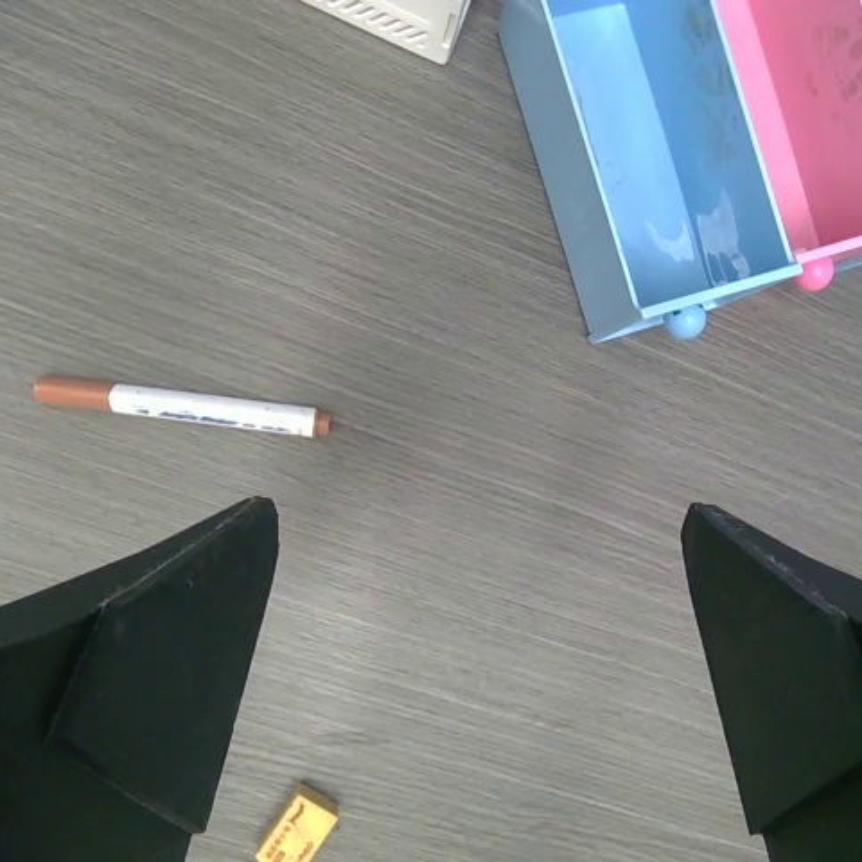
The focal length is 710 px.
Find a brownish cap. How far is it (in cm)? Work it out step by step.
Position in the image: (74, 392)
Opposite edges: (34, 388), (107, 396)
Span in pixels = √((107 - 34)² + (396 - 388)²) = 73 px
Physical span ≈ 2.9 cm
Depth = focal length · physical span / span in pixels = 710 · 2.9 / 73 = 28.2 cm
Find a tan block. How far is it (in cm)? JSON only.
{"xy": [299, 828], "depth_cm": 30.5}
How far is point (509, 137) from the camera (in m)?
0.350
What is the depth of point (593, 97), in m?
0.357
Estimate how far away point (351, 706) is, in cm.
32.4
